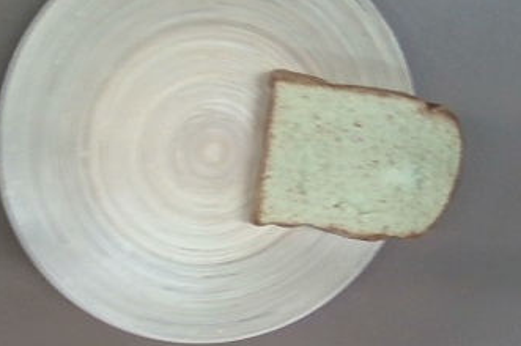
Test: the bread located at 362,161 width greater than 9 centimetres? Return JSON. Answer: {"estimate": true}
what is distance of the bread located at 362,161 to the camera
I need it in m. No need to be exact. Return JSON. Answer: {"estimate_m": 0.44}
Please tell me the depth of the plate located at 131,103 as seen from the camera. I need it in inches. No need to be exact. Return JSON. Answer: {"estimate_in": 17}
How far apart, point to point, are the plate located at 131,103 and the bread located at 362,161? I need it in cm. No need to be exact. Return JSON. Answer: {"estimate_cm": 17}
